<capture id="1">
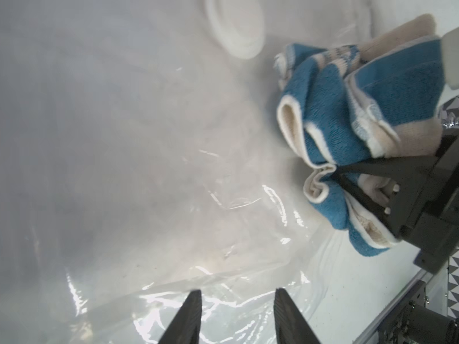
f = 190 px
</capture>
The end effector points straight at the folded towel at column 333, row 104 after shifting 8.7 cm to the right and 6.9 cm up.
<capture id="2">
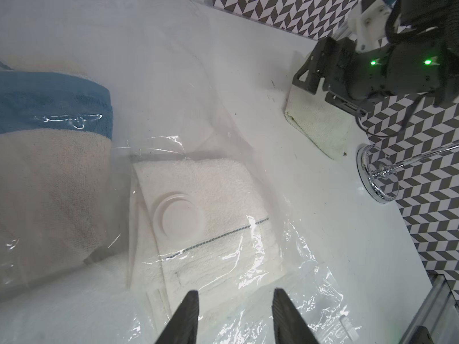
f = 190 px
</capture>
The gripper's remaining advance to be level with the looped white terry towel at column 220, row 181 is 15.6 cm.
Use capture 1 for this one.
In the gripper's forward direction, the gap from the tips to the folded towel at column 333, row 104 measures 9.8 cm.
